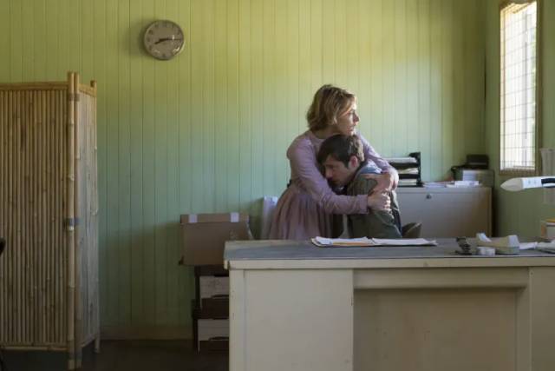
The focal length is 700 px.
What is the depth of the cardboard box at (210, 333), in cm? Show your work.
Edge pixels: (198, 319), (198, 351)
Physical span ≈ 21.7 cm
Span in the image = 351 − 319 = 32 px
Distance from the camera = focal length × physical span / span in the image = 700 × 21.7 / 32 = 474.7 cm
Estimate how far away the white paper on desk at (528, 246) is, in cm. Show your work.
Edge pixels: (519, 246), (537, 245)
Physical span ≈ 6.6 cm
Span in the image = √((537 − 519)² + (246 − 245)²) = 18 px
Distance from the camera = focal length × physical span / span in the image = 700 × 6.6 / 18 = 256.7 cm
